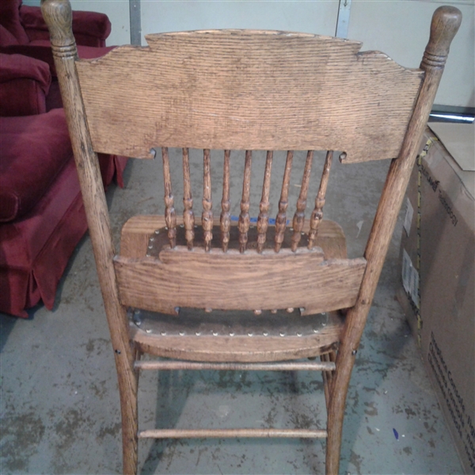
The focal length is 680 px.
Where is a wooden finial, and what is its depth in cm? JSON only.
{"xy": [441, 36], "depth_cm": 82.0}
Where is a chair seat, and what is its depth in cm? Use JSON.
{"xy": [231, 323], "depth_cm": 110.0}
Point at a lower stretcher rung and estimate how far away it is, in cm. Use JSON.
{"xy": [238, 365], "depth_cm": 112.1}
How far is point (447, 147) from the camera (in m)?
1.389
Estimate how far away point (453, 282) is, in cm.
135.6
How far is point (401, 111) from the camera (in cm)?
86.2
